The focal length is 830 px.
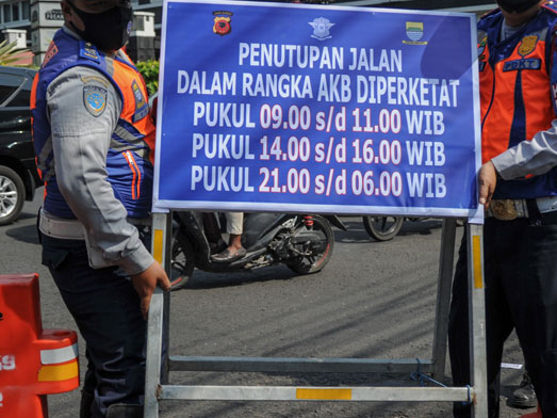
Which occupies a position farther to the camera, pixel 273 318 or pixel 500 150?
pixel 273 318

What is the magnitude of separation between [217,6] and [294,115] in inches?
19.8

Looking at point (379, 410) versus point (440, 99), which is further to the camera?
point (379, 410)

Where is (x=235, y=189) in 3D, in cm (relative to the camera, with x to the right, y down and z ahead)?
(-15, -7, 305)

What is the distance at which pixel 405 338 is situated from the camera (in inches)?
232

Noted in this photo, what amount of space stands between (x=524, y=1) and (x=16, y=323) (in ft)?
7.51

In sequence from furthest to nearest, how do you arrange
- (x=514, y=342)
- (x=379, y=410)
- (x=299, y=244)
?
1. (x=299, y=244)
2. (x=514, y=342)
3. (x=379, y=410)

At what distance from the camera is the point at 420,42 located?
10.6 feet

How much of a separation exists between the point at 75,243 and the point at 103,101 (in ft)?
1.75

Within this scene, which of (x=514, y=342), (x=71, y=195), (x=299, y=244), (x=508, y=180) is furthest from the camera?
(x=299, y=244)

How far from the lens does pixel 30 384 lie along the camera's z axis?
301cm

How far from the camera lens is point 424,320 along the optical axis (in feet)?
20.9

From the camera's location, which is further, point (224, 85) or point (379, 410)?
point (379, 410)

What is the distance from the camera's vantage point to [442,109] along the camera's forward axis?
319 centimetres

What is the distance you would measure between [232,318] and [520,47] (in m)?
3.80

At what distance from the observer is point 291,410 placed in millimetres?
4578

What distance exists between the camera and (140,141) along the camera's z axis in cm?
307

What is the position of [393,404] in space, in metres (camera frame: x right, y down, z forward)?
(0.64, 1.09, 4.66)

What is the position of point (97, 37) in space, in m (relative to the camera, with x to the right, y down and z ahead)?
(-0.65, -0.61, 2.99)

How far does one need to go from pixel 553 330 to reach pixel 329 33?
1445 mm

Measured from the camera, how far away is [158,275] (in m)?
2.89

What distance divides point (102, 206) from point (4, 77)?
353 inches

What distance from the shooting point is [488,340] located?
3631 millimetres
